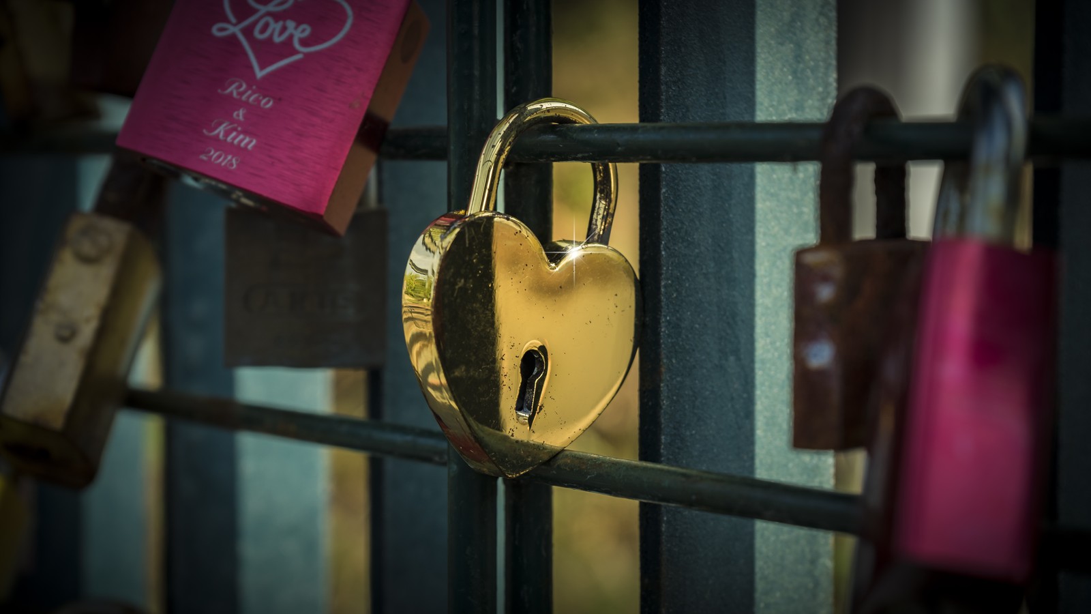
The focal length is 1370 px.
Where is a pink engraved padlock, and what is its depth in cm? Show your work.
Location: (981, 359)
Opposite edges: (968, 574), (998, 67)
Apparent size = √((998 − 968)² + (574 − 67)²) = 508 px
Real size ≈ 6.9 cm
Depth = focal length × real size / apparent size = 1370 × 6.9 / 508 = 18.6 cm
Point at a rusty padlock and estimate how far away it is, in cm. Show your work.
Location: (845, 287)
Opposite edges: (825, 448), (871, 87)
Apparent size = √((871 − 825)² + (448 − 87)²) = 364 px
Real size ≈ 5.6 cm
Depth = focal length × real size / apparent size = 1370 × 5.6 / 364 = 21.1 cm
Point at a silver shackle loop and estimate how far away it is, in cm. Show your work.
Location: (989, 161)
Opposite edges: (974, 235), (1004, 67)
Apparent size = √((1004 − 974)² + (235 − 67)²) = 171 px
Real size ≈ 2.4 cm
Depth = focal length × real size / apparent size = 1370 × 2.4 / 171 = 19.2 cm
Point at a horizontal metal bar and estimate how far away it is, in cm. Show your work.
Location: (551, 472)
Opposite edges: (125, 401), (856, 516)
Apparent size = √((856 − 125)² + (516 − 401)²) = 740 px
Real size ≈ 14.2 cm
Depth = focal length × real size / apparent size = 1370 × 14.2 / 740 = 26.3 cm
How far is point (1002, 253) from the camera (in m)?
0.19
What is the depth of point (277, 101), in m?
0.28
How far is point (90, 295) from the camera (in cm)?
33.3
